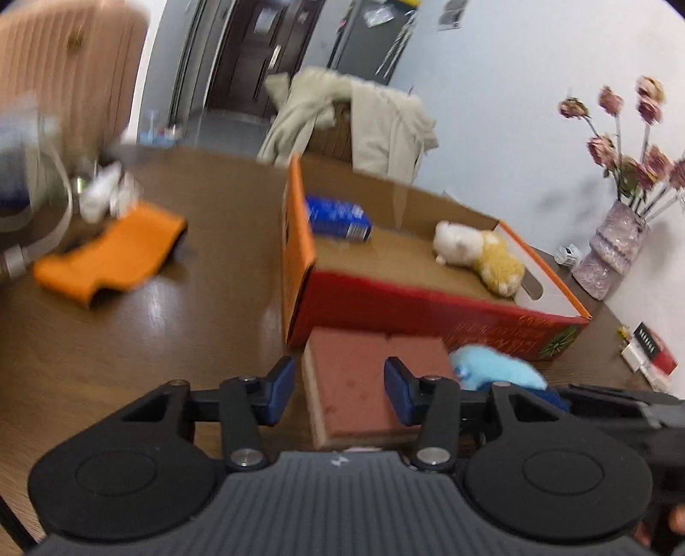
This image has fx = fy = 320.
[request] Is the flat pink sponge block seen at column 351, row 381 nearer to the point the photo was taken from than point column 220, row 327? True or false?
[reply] True.
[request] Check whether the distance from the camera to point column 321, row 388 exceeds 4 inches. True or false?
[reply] True.
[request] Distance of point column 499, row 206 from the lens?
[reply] It's roughly 111.7 centimeters from the lens.
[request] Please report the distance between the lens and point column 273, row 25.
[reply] It's 314.4 centimeters away.
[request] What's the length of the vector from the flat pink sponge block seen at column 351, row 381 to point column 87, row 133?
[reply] roughly 38.1 centimeters
